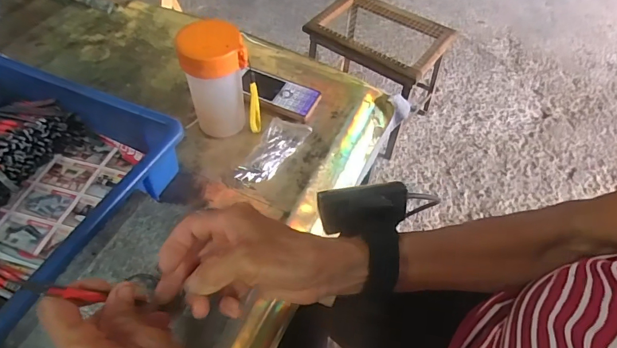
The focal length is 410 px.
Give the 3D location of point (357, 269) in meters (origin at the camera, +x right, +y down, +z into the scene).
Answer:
(0.034, 0.065, 0.278)

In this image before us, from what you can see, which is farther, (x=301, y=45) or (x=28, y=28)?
(x=301, y=45)

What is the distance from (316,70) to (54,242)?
39.9 cm

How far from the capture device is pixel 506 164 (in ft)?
4.009

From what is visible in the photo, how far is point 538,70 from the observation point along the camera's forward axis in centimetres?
150.3

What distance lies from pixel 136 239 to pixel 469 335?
0.298 meters

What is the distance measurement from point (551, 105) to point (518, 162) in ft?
1.081

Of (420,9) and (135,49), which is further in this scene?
(420,9)

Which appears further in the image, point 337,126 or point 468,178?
point 468,178

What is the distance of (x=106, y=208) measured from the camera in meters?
0.384

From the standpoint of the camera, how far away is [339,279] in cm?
27.5

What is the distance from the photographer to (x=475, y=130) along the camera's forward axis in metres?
1.306

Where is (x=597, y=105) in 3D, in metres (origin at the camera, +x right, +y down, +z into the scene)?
(0.983, -0.231, 1.380)

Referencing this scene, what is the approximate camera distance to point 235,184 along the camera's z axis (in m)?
0.483

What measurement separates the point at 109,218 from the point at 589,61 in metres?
1.778

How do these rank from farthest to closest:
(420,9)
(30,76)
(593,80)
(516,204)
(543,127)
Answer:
(420,9) > (593,80) > (543,127) > (516,204) > (30,76)

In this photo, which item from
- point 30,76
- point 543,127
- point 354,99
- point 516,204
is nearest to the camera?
point 30,76

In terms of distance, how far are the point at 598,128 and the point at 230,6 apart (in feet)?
4.646

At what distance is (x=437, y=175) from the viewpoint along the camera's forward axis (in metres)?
1.191

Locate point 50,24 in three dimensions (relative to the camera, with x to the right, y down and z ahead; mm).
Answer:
(-412, -239, 649)

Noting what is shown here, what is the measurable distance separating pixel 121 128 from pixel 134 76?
140mm

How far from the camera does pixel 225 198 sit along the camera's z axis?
469mm

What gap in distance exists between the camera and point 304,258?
10.28 inches
